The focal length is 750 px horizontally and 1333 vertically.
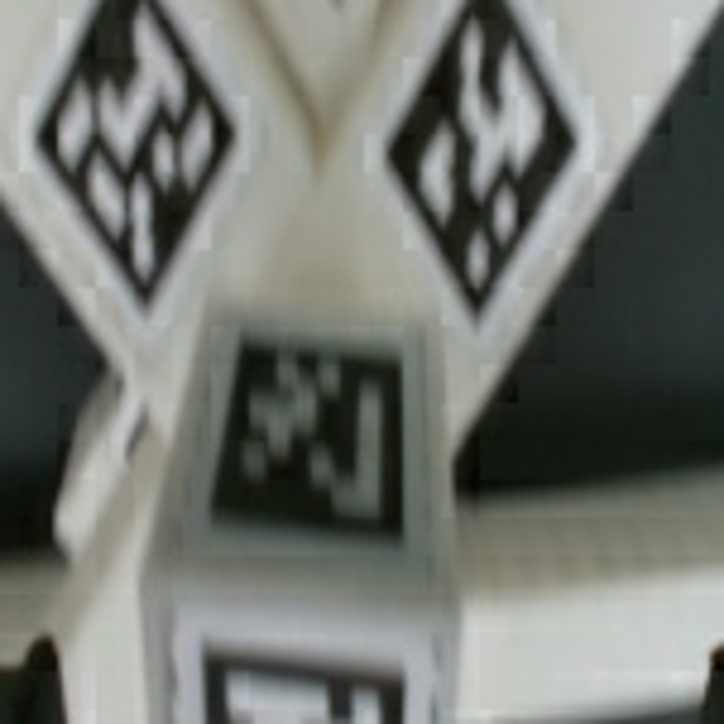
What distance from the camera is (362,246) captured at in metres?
0.119

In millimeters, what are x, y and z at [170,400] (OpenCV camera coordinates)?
(-31, 3, 120)

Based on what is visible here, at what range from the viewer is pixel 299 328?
0.336ft

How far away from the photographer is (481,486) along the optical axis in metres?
0.231

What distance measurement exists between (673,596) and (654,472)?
2.1cm

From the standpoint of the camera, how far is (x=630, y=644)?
23.0 centimetres

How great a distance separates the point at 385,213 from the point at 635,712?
6.91 inches

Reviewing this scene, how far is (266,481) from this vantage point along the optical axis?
8.8 cm

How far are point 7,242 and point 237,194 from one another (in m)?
0.120

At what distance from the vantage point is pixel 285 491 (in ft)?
0.287

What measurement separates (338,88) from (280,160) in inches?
0.47

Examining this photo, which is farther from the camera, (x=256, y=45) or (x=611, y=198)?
(x=611, y=198)

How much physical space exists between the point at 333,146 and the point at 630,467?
14.9cm

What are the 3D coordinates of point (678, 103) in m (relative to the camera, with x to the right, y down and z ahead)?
(0.086, -0.040, 0.210)

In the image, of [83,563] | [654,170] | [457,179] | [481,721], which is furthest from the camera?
[481,721]

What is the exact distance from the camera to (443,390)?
0.098m

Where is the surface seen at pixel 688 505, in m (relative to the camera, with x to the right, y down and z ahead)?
(0.099, 0.024, 0.235)

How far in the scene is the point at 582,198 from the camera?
119 millimetres

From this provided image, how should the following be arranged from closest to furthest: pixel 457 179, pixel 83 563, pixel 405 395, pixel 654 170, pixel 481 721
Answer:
1. pixel 405 395
2. pixel 457 179
3. pixel 83 563
4. pixel 654 170
5. pixel 481 721

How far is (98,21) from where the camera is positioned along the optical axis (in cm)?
10.7

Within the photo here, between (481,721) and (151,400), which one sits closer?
(151,400)

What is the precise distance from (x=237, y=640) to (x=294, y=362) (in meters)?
0.025

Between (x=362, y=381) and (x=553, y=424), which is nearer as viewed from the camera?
(x=362, y=381)
